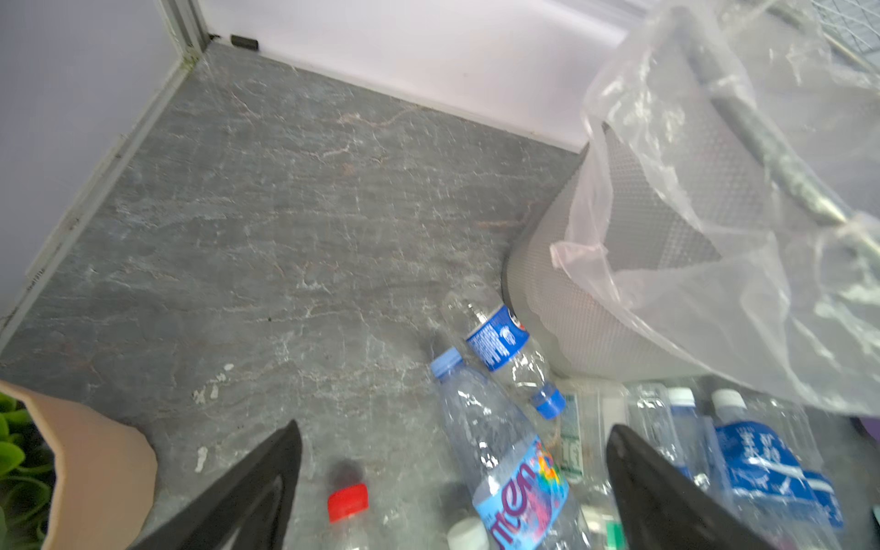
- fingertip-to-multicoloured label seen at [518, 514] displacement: right 6.1 centimeters; down 19.3 centimeters; forward 8.1 centimeters
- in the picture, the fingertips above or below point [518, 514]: above
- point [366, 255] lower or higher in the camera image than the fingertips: higher
